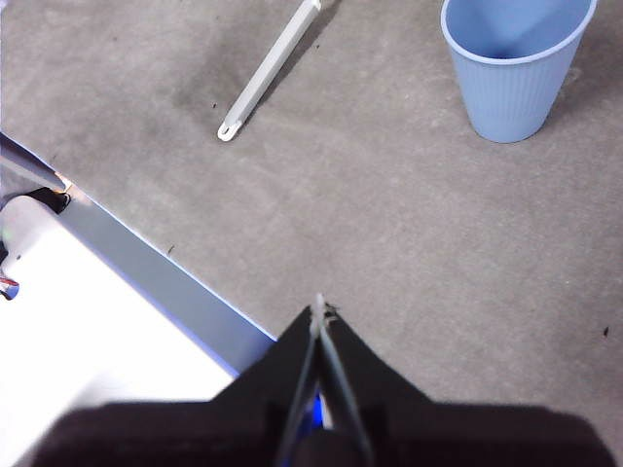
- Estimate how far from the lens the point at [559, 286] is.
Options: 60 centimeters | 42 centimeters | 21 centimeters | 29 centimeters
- 29 centimeters
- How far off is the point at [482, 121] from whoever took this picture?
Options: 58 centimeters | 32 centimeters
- 32 centimeters
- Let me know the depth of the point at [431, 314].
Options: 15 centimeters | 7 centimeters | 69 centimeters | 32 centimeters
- 32 centimeters
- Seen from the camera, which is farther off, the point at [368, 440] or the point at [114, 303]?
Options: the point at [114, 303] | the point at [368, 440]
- the point at [114, 303]
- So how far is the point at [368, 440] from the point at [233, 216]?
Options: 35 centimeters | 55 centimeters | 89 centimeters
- 35 centimeters
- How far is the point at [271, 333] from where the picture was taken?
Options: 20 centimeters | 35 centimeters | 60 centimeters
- 35 centimeters
